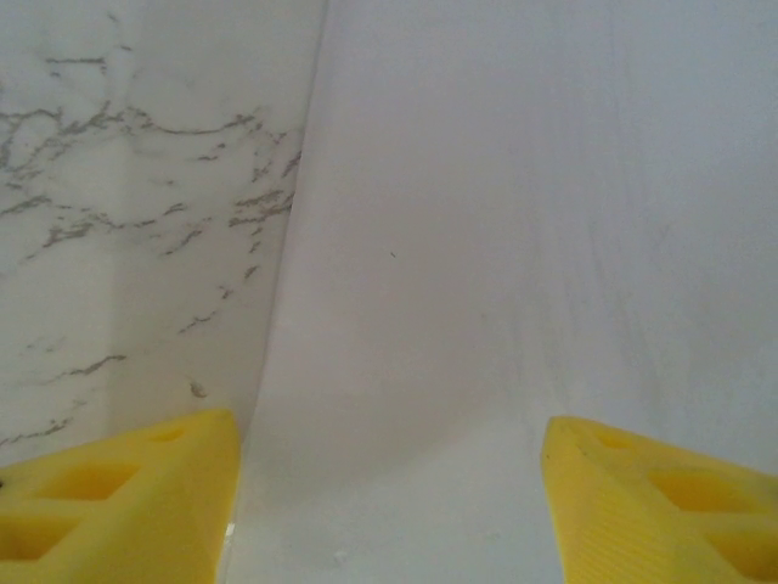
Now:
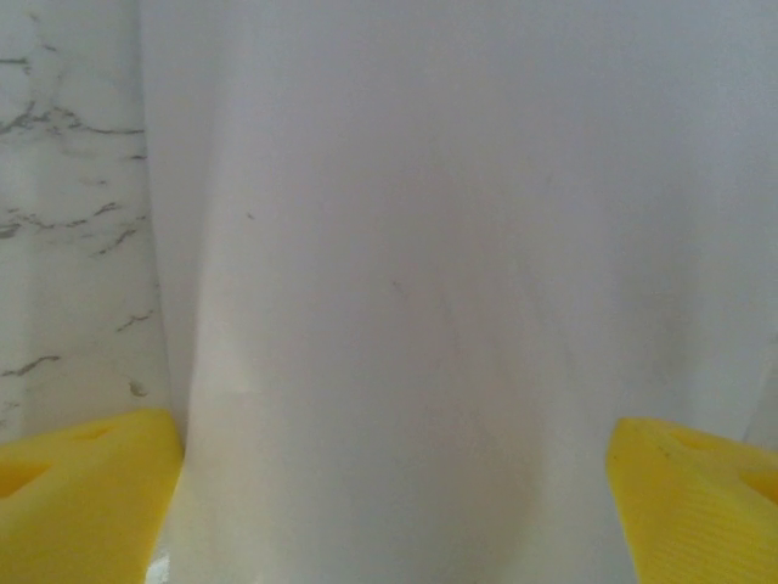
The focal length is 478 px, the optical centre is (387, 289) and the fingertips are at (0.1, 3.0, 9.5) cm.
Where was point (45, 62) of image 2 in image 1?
[120, 62]
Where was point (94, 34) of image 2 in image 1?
[168, 34]
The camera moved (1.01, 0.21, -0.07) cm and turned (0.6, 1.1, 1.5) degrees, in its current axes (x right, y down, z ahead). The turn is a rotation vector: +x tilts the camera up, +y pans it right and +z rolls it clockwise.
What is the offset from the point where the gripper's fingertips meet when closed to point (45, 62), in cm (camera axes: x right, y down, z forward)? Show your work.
Match in image 1: (120, 62)
Lens distortion: small
With the camera's turn undone = (120, 62) rotated by (-0.6, -1.1, -1.5) degrees = (103, 73)
Shift in x = 103 - 45 = 58 px
Pixels from centre = 103 - 387 = -284 px
Depth = (focal length × move right - pixels from centre × move ahead) / shift = (478 × 1.01 - (-284) × (-0.07)) / 58 = (482.78 - 19.88) / 58 = 462.9 / 58 = 8.0 cm
Right of the camera = (x - centre x) × depth / focal length = (45 - 387) × 8.0 / 478 = -5.7 cm
Down from the camera = (y - centre y) × depth / focal length = (62 - 289) × 8.0 / 478 = -3.8 cm
From the fingertips = (right, down, depth) - fingertips = (-5.7, -3.8, 8.0) - (0.1, 3.0, 9.5) = (-5.8, -6.8, -1.5) cm
If I closed now, would that point be between the fingertips? no
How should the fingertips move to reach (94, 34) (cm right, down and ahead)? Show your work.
Match in image 1: (168, 34)
Lens distortion: small
With the camera's turn undone = (168, 34) rotated by (-0.6, -1.1, -1.5) degrees = (151, 44)
Shift in x = 151 - 94 = 57 px
Pixels from centre = 151 - 387 = -236 px
Depth = (focal length × move right - pixels from centre × move ahead) / shift = (478 × 1.01 - (-236) × (-0.07)) / 57 = (482.78 - 16.52) / 57 = 466.26 / 57 = 8.2 cm
Right of the camera = (x - centre x) × depth / focal length = (94 - 387) × 8.2 / 478 = -5.0 cm
Down from the camera = (y - centre y) × depth / focal length = (34 - 289) × 8.2 / 478 = -4.4 cm
From the fingertips = (right, down, depth) - fingertips = (-5.0, -4.4, 8.2) - (0.1, 3.0, 9.5) = (-5.1, -7.4, -1.3) cm
If I closed now, would that point be between the fingertips? no
